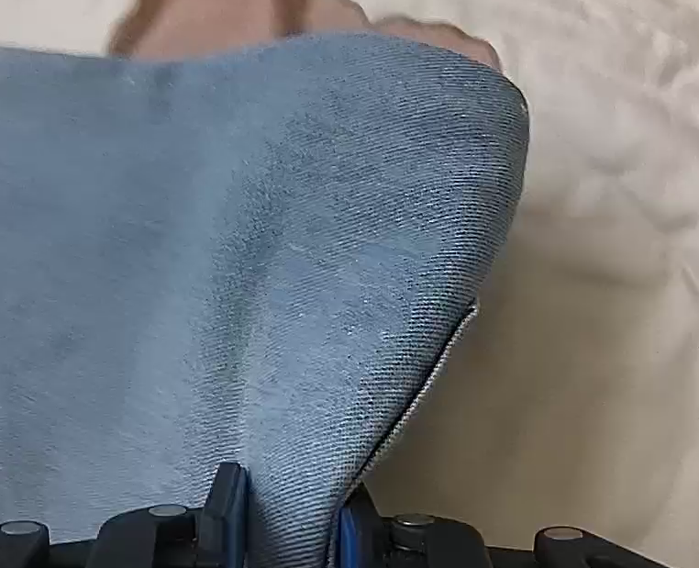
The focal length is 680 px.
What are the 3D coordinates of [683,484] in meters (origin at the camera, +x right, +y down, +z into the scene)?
(0.113, 0.064, 0.202)

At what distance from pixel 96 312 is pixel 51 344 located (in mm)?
18

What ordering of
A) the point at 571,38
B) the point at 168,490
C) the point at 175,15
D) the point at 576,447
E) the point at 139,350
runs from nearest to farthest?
1. the point at 168,490
2. the point at 139,350
3. the point at 576,447
4. the point at 571,38
5. the point at 175,15

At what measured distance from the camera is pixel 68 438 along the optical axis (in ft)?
0.547

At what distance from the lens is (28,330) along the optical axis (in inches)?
7.30

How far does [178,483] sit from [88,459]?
34 mm

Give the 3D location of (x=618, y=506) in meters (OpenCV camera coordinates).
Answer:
(0.090, 0.071, 0.206)

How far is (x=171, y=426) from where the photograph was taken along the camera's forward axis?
0.493 feet

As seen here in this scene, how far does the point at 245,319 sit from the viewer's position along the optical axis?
0.149 m

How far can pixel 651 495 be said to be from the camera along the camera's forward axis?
0.204m

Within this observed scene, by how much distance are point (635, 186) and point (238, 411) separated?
0.572ft

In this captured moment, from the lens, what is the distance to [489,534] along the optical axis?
212 mm

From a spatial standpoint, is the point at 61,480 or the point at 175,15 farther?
the point at 175,15

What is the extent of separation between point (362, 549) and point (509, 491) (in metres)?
0.136

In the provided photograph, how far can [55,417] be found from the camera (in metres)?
0.171

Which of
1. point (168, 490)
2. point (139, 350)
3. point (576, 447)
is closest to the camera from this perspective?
point (168, 490)

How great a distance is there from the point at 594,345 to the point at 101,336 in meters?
0.158

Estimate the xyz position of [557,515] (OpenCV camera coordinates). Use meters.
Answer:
(0.069, 0.075, 0.210)

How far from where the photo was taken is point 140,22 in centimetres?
31.4

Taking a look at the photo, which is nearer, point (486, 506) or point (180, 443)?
point (180, 443)

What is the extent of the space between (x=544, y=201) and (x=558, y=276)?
29 millimetres

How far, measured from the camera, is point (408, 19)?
28.0cm

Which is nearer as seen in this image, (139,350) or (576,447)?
(139,350)
